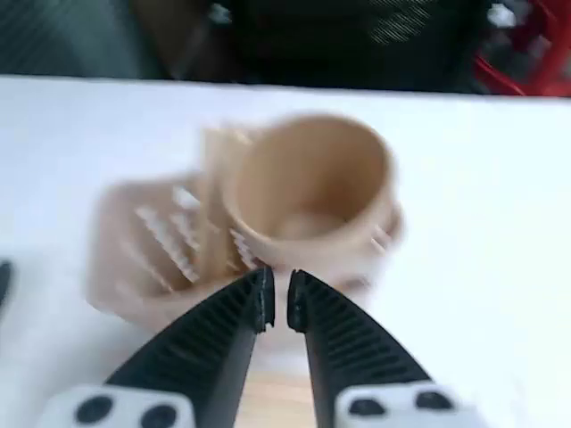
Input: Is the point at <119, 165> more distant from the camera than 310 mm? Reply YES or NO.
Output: YES
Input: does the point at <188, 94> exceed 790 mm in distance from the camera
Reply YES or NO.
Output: NO
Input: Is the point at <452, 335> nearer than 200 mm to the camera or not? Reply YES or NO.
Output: NO
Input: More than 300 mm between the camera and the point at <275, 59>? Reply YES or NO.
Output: YES
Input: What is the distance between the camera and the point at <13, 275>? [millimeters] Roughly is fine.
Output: 376 mm
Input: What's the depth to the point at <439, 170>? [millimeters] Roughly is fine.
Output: 399 mm
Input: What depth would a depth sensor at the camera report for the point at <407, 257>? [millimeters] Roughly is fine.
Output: 356 mm
